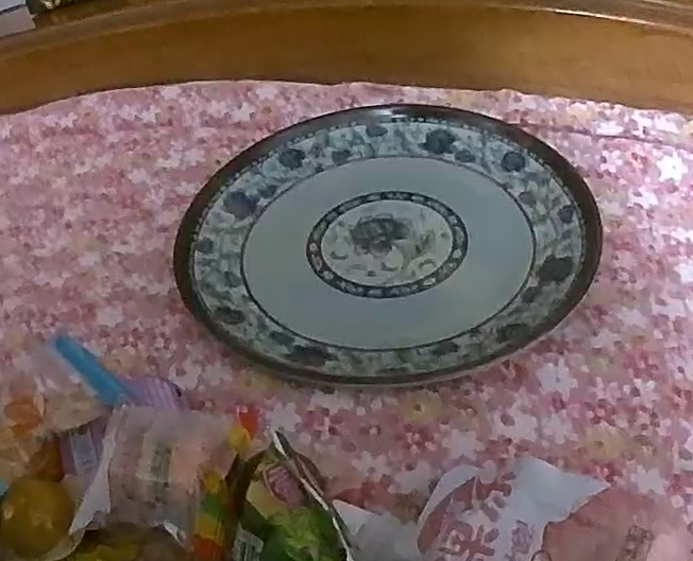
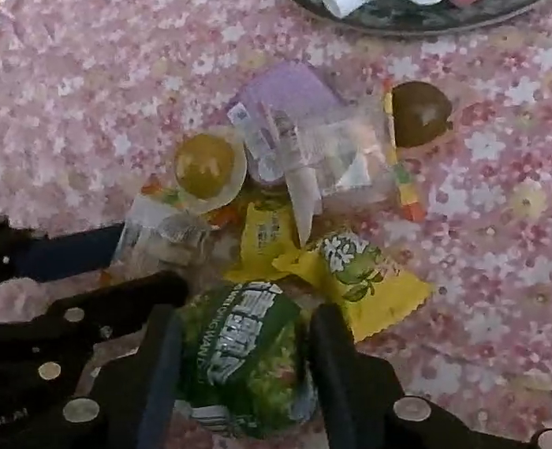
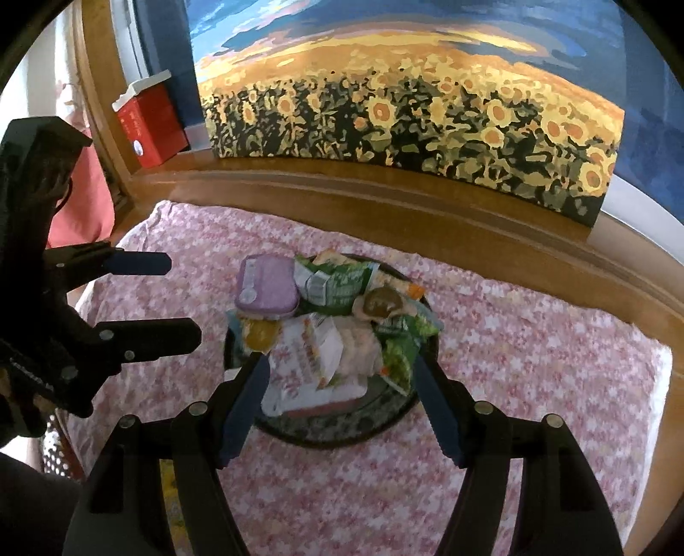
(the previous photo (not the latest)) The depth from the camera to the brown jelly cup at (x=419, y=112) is 17.7 cm.
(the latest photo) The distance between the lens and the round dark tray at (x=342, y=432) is 16.3 cm.
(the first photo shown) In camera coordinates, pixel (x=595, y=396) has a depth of 21.0 cm.
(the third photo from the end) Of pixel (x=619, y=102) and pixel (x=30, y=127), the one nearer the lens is pixel (x=619, y=102).
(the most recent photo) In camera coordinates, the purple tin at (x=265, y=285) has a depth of 19.1 cm.
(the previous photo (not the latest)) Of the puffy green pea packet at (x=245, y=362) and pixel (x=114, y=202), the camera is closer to the puffy green pea packet at (x=245, y=362).
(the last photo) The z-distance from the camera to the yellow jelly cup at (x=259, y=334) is 18.9 cm.
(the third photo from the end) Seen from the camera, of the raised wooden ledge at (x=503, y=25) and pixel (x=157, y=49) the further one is pixel (x=157, y=49).
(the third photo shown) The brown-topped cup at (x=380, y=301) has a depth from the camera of 17.6 cm.
